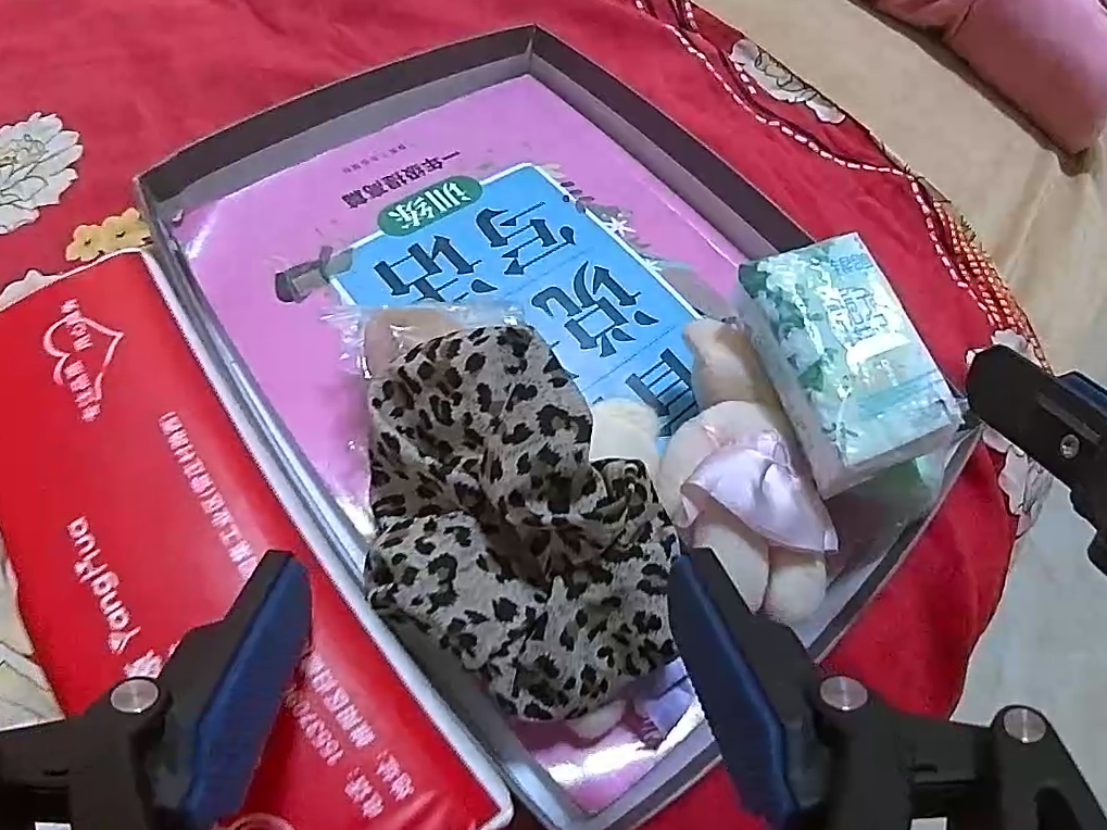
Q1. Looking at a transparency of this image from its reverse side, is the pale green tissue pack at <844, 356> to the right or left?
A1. left

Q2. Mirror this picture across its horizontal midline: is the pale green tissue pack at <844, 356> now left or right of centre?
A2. right

